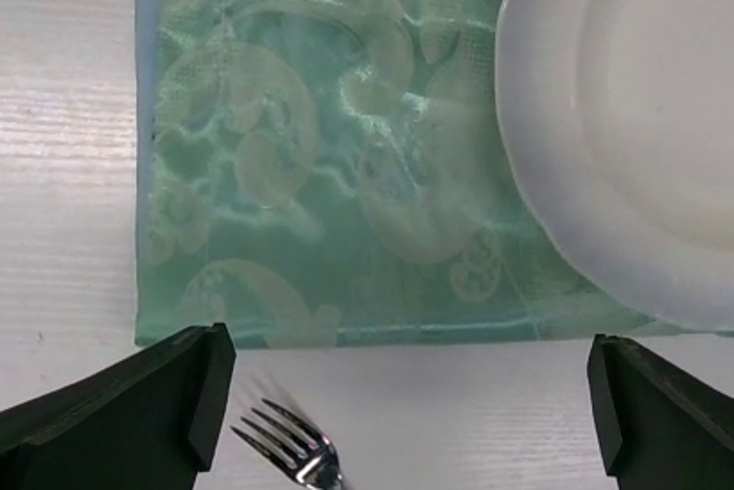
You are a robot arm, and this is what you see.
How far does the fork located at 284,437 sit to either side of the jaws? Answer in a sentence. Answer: The left/right gap between the gripper fingers and the fork located at 284,437 measures 6.7 centimeters left.
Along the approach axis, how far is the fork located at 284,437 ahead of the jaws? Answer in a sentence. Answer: The fingertips would draw level with the fork located at 284,437 after a forward move of 7.1 centimeters.
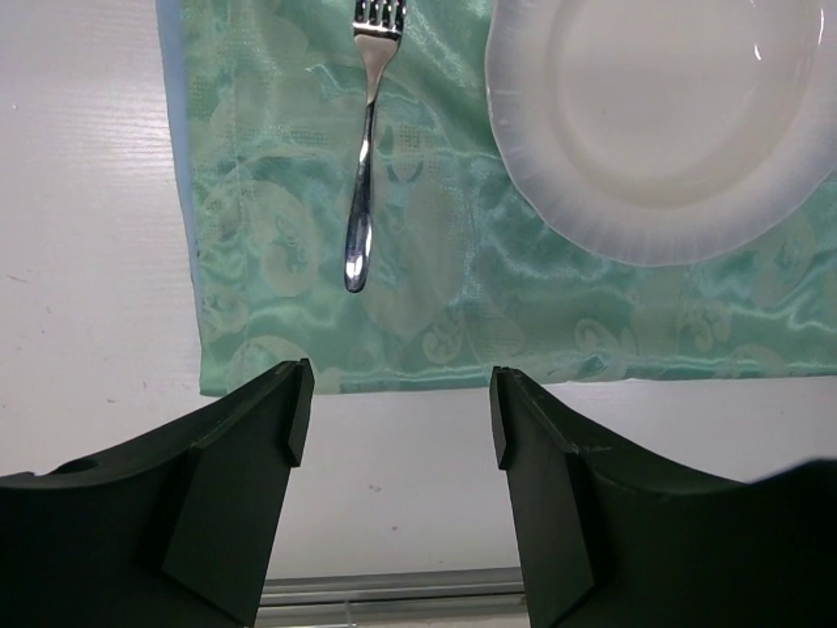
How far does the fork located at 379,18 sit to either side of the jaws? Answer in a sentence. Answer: The left/right gap between the gripper fingers and the fork located at 379,18 measures 1.6 centimeters left.
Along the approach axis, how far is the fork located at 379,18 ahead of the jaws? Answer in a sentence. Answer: The fingertips would draw level with the fork located at 379,18 after a forward move of 21.3 centimeters.
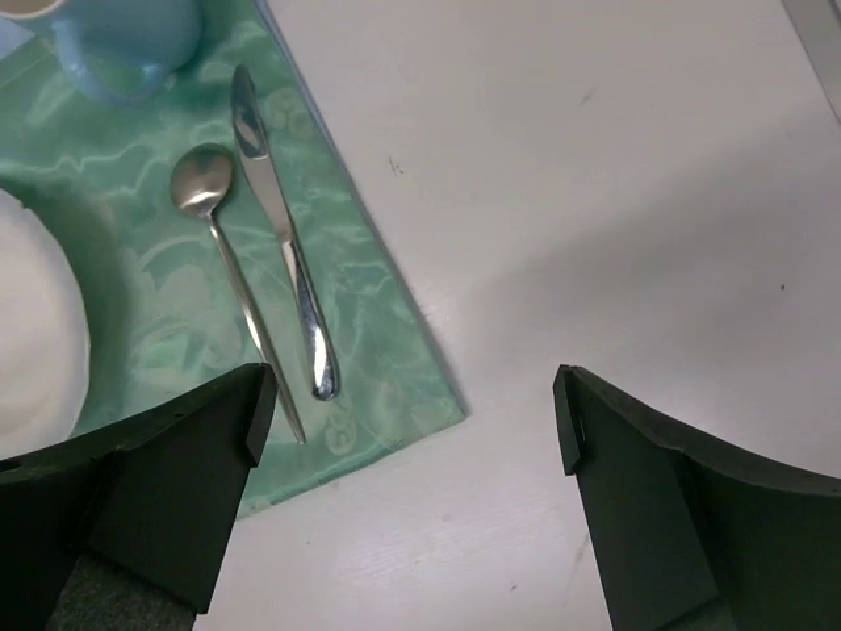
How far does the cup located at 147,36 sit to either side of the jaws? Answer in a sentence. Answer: The left/right gap between the gripper fingers and the cup located at 147,36 measures 15.8 centimeters left.
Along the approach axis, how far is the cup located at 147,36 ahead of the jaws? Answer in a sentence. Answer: The fingertips would draw level with the cup located at 147,36 after a forward move of 22.6 centimeters.
